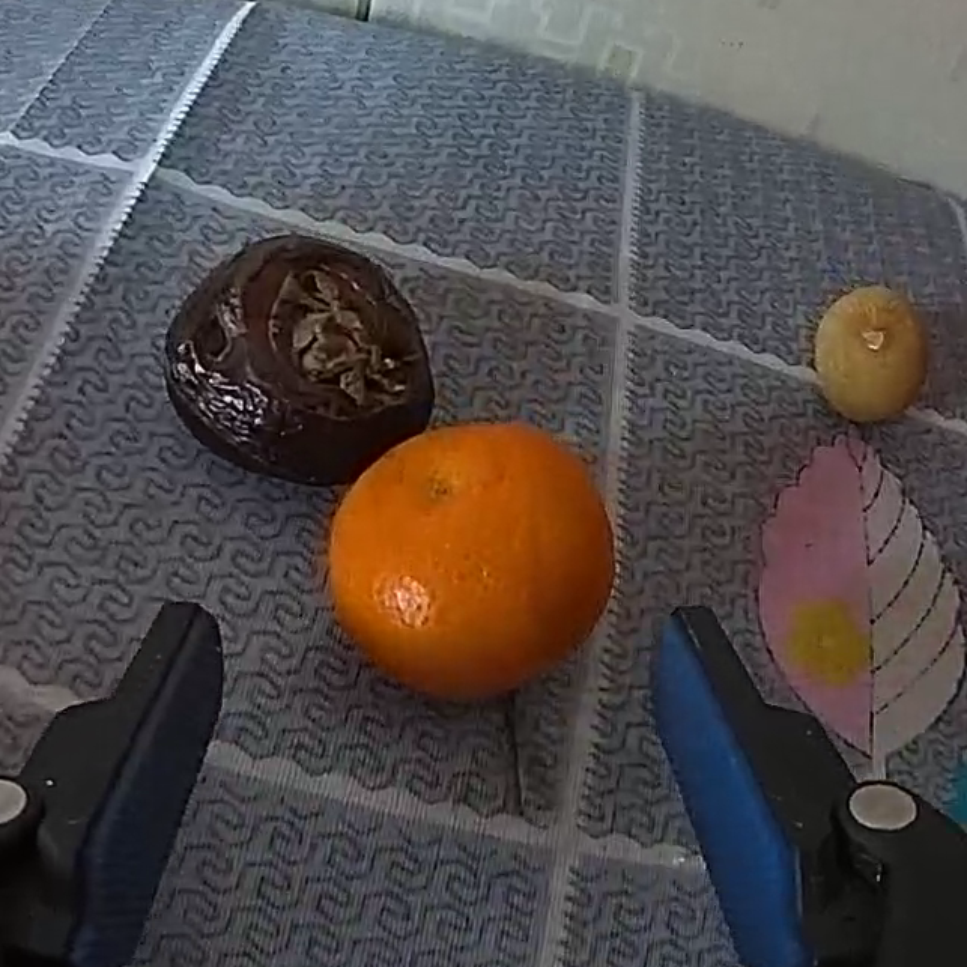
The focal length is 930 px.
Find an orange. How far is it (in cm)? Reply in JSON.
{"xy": [469, 548], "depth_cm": 11.5}
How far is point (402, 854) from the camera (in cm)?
11.9
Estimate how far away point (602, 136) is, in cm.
21.7
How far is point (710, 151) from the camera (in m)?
0.223
